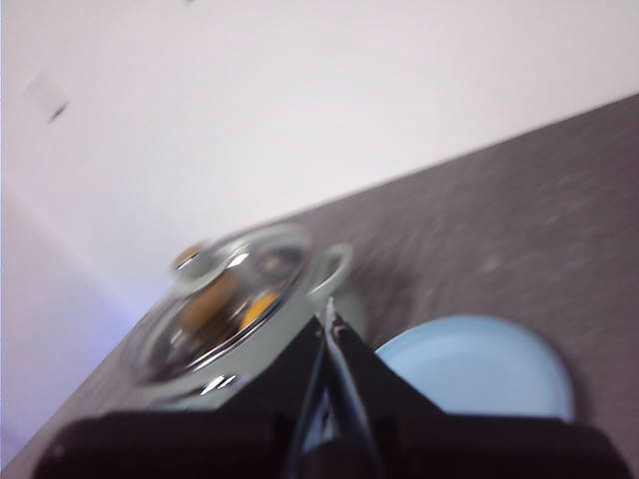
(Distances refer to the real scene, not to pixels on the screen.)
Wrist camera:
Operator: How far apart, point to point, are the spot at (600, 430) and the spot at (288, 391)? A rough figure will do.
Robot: Approximately 31 cm.
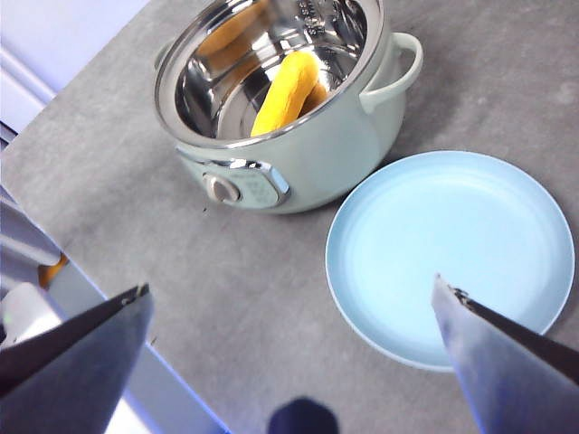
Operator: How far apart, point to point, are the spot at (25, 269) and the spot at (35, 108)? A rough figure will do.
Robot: Approximately 62 cm.
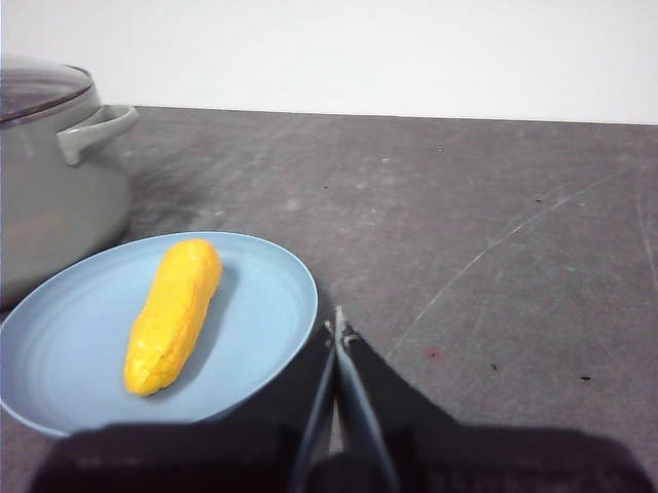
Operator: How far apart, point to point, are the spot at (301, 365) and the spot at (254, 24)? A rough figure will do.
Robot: Approximately 71 cm.
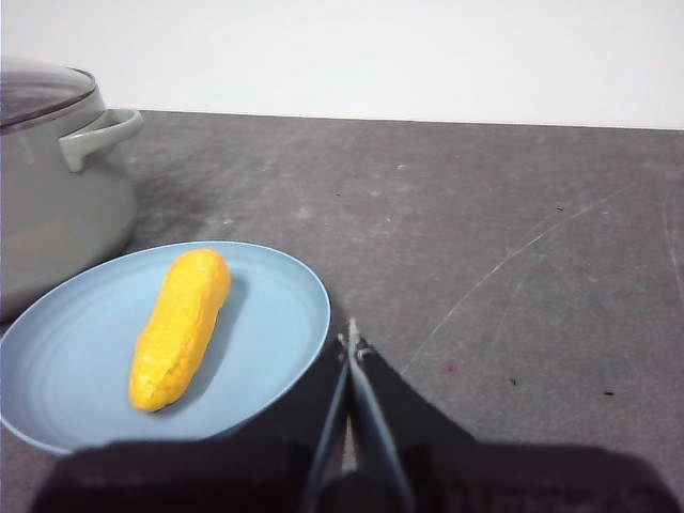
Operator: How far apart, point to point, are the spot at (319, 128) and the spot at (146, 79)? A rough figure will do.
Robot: Approximately 31 cm.
